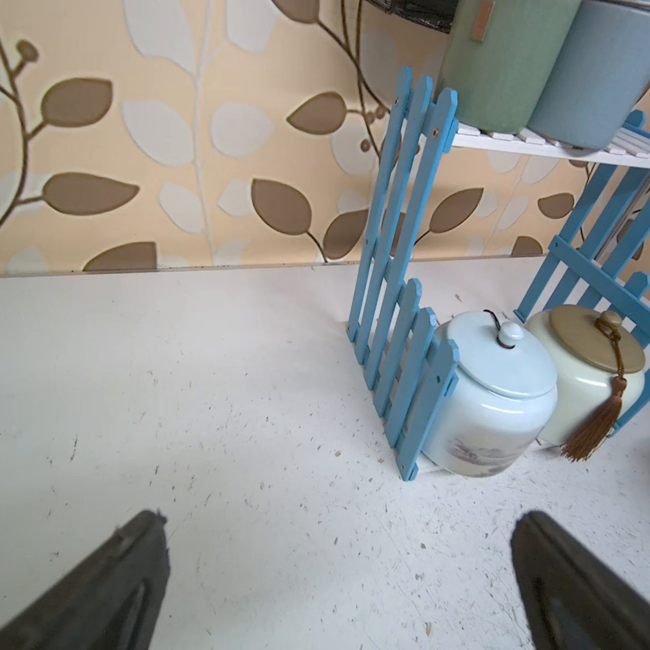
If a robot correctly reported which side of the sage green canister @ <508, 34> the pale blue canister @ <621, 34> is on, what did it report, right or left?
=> Right.
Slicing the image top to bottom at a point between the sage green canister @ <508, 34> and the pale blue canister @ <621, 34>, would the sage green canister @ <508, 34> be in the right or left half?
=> Left.
